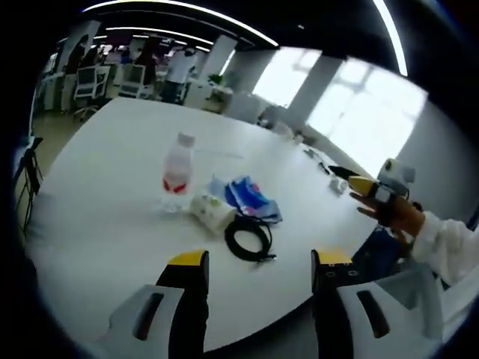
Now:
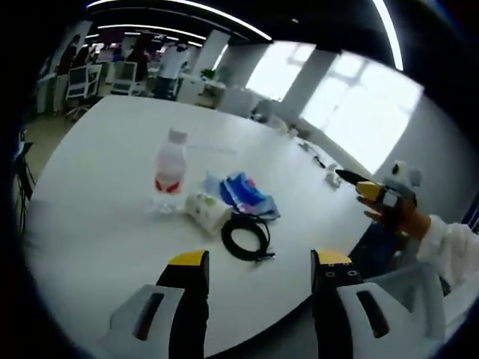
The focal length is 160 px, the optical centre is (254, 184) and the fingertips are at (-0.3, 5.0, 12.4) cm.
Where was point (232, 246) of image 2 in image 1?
[235, 246]
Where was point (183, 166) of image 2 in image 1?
[190, 168]
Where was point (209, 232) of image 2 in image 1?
[213, 232]
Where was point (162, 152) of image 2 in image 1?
[171, 155]
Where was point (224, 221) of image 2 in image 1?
[228, 222]
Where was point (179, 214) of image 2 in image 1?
[185, 214]
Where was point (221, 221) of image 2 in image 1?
[224, 222]
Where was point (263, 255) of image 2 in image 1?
[265, 256]
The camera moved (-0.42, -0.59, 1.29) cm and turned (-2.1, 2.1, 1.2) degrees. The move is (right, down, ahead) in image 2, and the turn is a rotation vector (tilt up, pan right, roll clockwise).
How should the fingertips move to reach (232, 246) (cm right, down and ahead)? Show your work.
Match in image 1: (235, 246)
Lens distortion: small
With the camera's turn undone = (235, 246) rotated by (2.1, -2.1, -1.2) degrees = (231, 240)
Shift in y = 240 - 246 = -6 px, too small to triangulate
Depth by eye ≈ 30.2 cm
Right of the camera ≈ -4.4 cm
Down from the camera ≈ 12.4 cm
From the fingertips = (right, down, depth) - fingertips = (-4.4, 12.4, 30.2) - (-0.3, 5.0, 12.4) = (-4.1, 7.4, 17.8) cm
Between the fingers? no
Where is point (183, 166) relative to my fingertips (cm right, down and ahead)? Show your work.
Match in image 1: (190, 168)
Lens distortion: small
With the camera's turn undone = (190, 168) rotated by (2.1, -2.1, -1.2) degrees = (182, 163)
Shift in y = 163 - 166 = -3 px, too small to triangulate
Depth by eye ≈ 25.3 cm
Right of the camera ≈ -12.1 cm
Down from the camera ≈ -3.1 cm
From the fingertips = (right, down, depth) - fingertips = (-12.1, -3.1, 25.3) - (-0.3, 5.0, 12.4) = (-11.8, -8.1, 12.9) cm
Between the fingers? no
